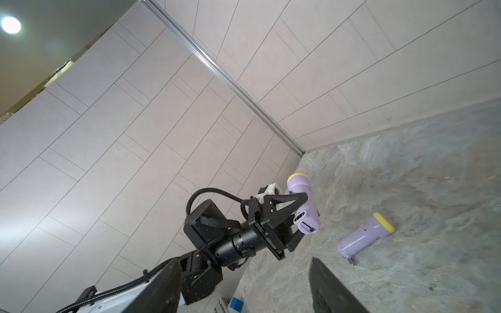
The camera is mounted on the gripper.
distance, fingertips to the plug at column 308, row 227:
22.2 cm
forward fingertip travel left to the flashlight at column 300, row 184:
23.8 cm
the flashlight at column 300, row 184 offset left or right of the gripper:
11.4 cm to the right
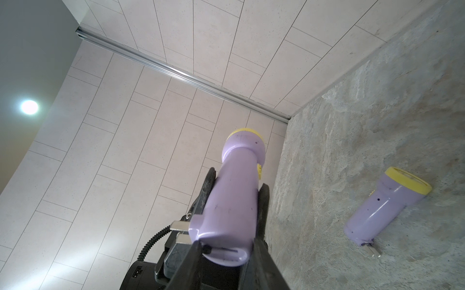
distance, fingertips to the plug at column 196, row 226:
2.3 cm
